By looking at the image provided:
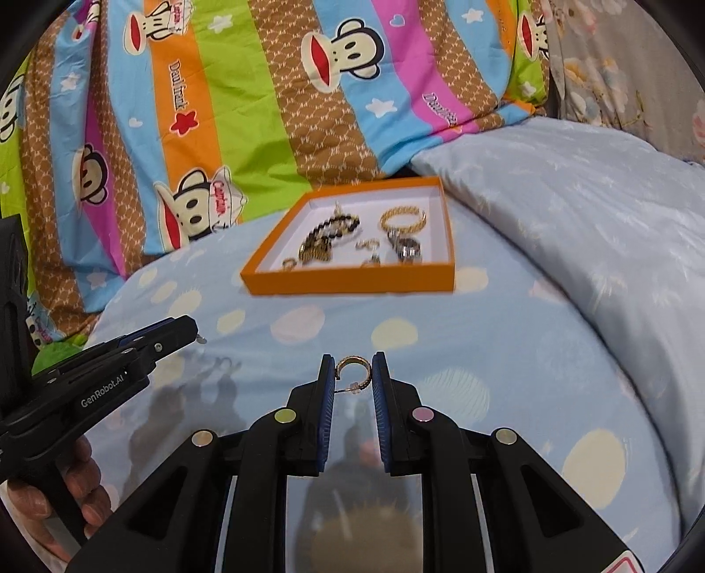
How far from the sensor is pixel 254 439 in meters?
0.064

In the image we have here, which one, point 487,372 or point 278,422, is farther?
point 487,372

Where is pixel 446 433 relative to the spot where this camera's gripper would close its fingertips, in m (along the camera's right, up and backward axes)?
(0.024, -0.001, 0.063)

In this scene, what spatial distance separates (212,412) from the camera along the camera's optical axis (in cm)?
18.2

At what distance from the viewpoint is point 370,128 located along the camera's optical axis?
0.472 metres

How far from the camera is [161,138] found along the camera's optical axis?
0.418 metres

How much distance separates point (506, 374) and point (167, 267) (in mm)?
514

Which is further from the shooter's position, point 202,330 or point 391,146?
point 391,146

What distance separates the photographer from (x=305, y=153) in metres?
0.486

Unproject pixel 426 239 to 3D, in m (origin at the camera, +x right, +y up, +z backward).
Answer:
(0.080, 0.064, -0.290)

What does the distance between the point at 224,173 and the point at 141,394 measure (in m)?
0.448

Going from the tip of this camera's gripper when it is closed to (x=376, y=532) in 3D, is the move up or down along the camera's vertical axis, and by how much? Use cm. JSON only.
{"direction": "down", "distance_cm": 9.0}

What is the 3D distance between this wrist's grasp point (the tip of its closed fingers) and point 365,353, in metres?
0.070

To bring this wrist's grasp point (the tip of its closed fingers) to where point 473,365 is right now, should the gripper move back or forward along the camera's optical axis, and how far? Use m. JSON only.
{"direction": "forward", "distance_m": 0.040}

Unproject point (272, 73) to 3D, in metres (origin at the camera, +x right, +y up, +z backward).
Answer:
(-0.181, 0.497, -0.437)

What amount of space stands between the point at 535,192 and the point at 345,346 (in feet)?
0.931

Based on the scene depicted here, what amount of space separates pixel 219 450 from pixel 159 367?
242 mm

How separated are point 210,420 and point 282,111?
1.834 feet

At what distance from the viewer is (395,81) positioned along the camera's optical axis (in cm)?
47.3

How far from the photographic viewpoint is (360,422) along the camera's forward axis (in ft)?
0.523

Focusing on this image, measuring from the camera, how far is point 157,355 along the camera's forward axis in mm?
128

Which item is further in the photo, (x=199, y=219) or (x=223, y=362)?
(x=199, y=219)

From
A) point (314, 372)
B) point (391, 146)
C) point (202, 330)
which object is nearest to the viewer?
point (314, 372)

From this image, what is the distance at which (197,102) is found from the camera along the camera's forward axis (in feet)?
1.397

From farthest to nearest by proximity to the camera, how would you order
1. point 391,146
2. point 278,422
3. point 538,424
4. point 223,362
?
point 391,146, point 223,362, point 538,424, point 278,422

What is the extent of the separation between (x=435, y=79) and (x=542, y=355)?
2.153ft

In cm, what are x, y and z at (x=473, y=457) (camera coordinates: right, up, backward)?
(3.3, -4.5, -6.2)
